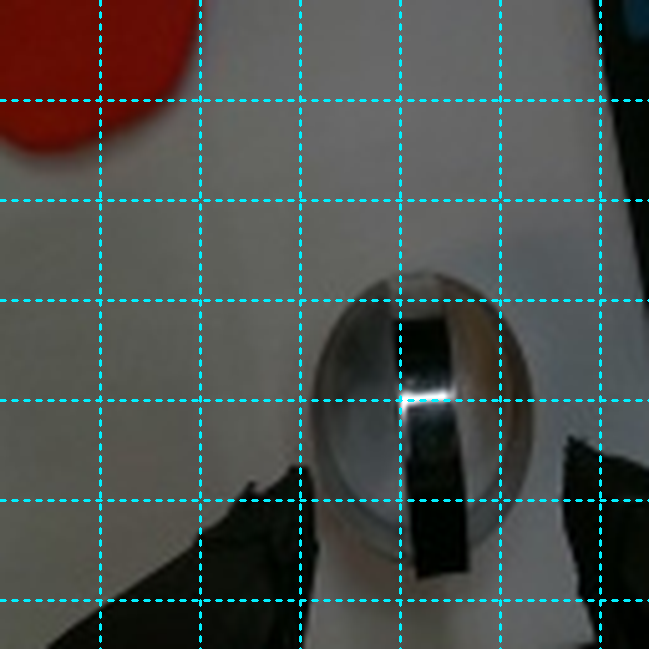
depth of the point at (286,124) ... 9.0 inches
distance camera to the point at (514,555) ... 8.6 inches
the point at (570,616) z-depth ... 8.5 inches
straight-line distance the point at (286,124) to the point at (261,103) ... 0.3 inches
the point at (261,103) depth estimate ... 9.0 inches
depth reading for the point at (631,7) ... 8.8 inches
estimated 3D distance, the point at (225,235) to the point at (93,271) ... 1.5 inches
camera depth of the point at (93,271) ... 9.0 inches
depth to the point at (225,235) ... 9.0 inches
